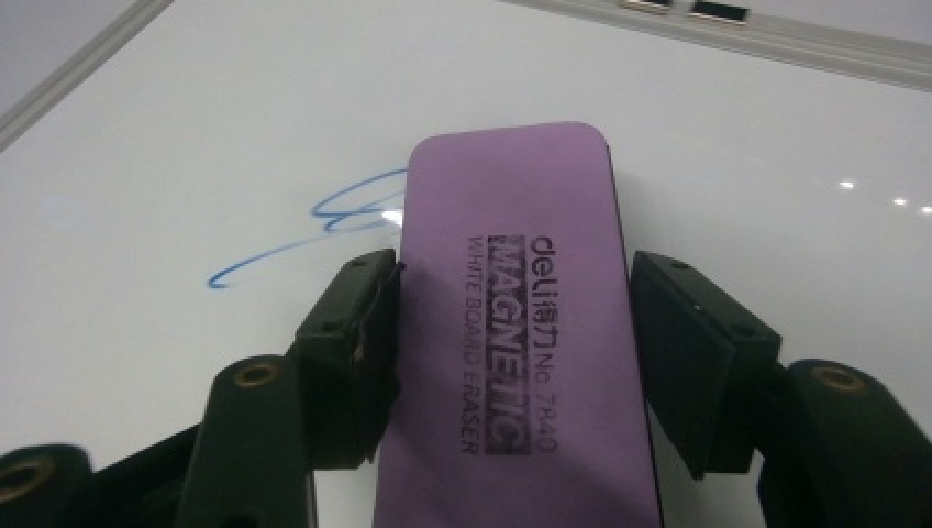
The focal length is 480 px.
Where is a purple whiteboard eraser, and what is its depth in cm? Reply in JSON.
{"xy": [515, 452], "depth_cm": 7.7}
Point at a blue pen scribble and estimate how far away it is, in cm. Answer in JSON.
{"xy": [335, 210], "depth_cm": 15.6}
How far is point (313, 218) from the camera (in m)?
0.156
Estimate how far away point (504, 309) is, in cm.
8.7
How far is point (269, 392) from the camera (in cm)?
6.1
